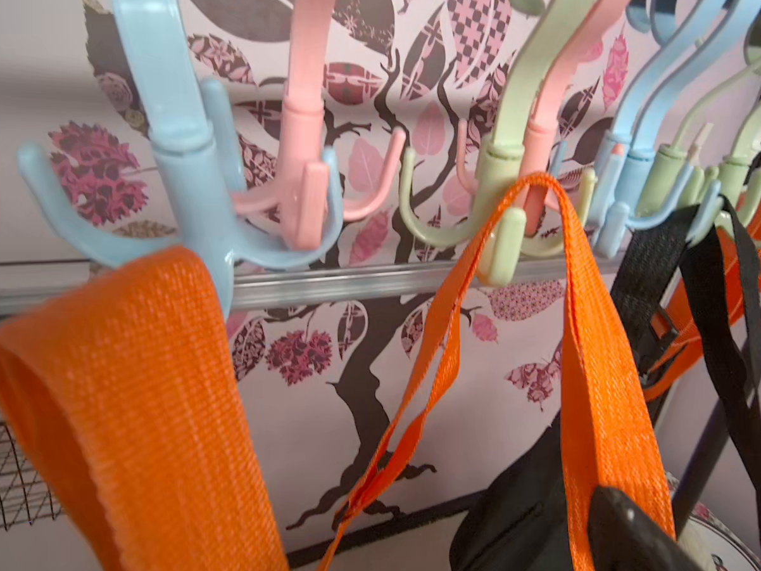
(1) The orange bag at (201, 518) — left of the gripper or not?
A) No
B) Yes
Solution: B)
